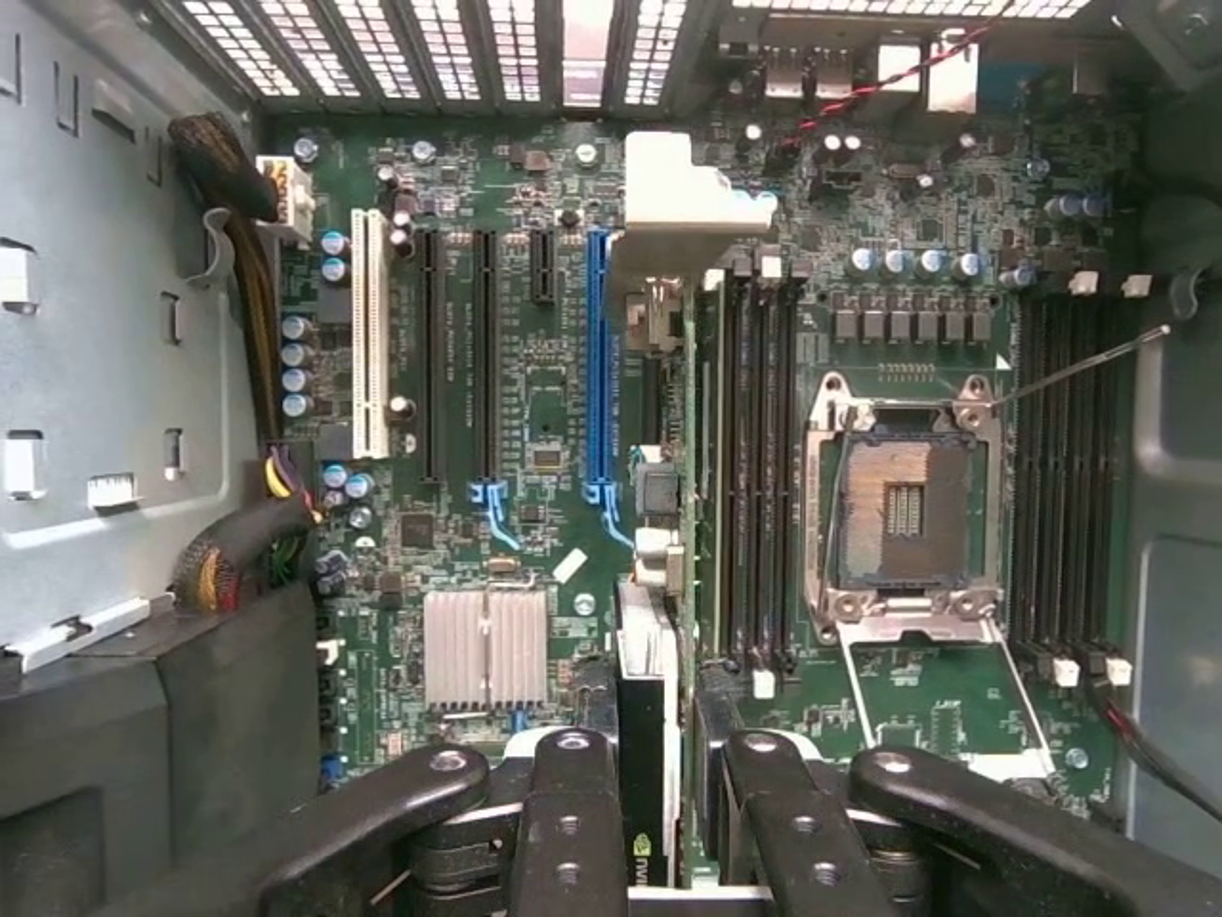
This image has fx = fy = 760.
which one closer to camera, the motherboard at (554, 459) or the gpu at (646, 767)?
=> The gpu.
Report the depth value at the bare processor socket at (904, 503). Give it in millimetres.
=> 285mm.
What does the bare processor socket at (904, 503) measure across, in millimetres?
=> 48mm.
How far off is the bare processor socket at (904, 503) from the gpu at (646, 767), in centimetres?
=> 19.3cm.
